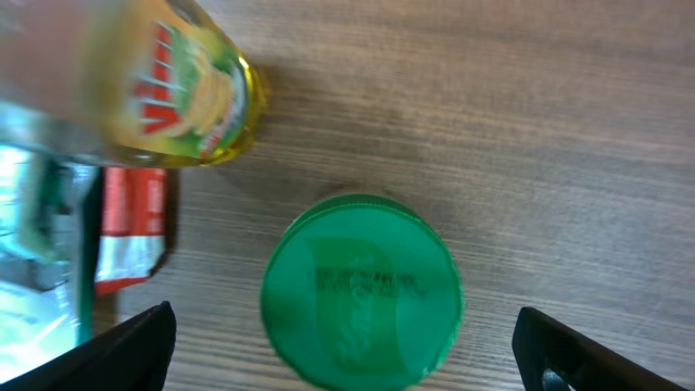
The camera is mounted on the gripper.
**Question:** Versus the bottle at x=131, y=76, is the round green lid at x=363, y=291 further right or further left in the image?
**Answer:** right

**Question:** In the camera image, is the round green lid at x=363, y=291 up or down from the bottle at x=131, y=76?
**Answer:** down

